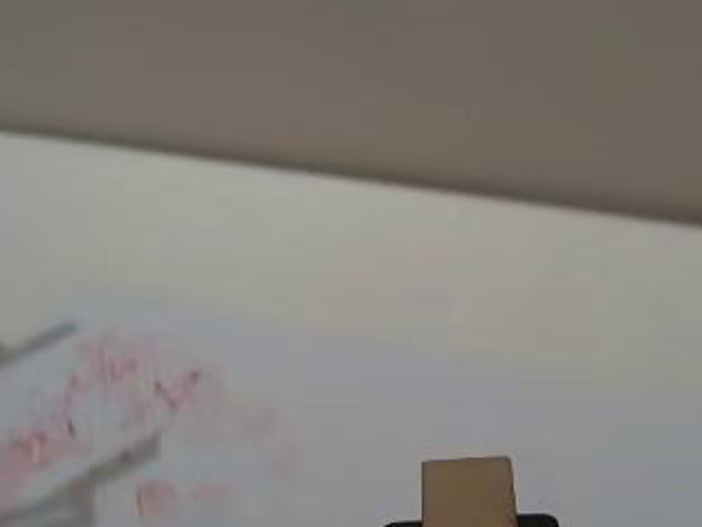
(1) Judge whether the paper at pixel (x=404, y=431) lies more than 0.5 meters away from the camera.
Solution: Nope.
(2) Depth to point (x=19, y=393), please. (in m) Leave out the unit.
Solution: 0.346
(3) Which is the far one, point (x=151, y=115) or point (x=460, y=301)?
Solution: point (x=151, y=115)
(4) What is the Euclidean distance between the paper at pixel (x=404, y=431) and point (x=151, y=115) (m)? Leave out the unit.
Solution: 0.233
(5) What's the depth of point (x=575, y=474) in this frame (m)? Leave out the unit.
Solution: 0.271
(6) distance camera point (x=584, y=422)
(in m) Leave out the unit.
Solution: 0.285
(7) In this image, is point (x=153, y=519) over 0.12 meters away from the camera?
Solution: Yep.
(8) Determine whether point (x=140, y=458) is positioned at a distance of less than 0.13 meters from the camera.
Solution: Nope.
